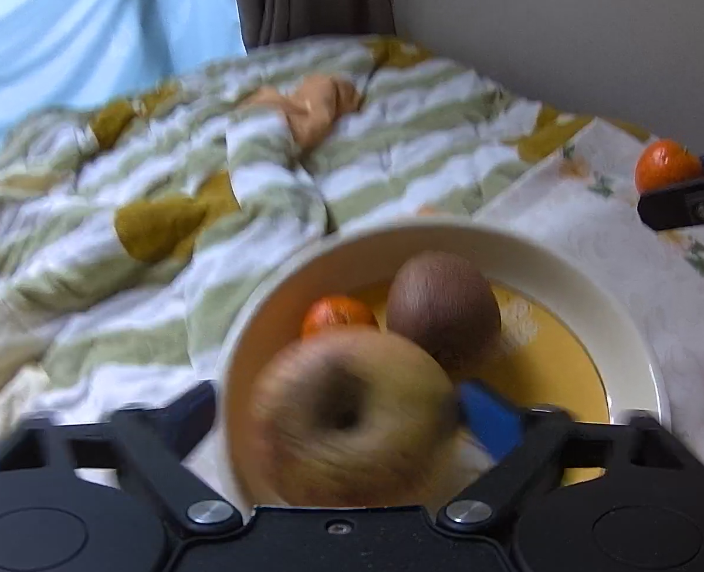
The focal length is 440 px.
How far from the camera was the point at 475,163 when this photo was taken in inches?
21.65

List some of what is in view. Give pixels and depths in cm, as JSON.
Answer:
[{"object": "apple", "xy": [348, 416], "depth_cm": 12.8}, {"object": "bowl", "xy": [626, 322], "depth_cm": 17.9}]

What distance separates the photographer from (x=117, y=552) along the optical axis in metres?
0.046

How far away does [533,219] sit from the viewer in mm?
279

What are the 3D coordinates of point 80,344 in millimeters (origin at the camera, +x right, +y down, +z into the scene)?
(-318, 68, 440)

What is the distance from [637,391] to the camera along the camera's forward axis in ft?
0.533

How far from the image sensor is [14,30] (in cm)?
75.1

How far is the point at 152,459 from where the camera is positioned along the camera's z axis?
7.4 cm

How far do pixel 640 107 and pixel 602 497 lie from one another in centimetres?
89.9

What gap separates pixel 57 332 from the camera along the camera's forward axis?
0.449m

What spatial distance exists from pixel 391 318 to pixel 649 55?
0.817 meters

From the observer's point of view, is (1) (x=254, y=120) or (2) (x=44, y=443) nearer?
(2) (x=44, y=443)

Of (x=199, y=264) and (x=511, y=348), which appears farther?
(x=199, y=264)

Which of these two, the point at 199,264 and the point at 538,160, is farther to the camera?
the point at 538,160

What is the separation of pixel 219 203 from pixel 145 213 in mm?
97

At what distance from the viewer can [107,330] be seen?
452 millimetres

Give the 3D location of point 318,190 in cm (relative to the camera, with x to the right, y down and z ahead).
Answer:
(-4.7, -13.7, 61.6)

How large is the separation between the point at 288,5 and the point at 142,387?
111.0 centimetres
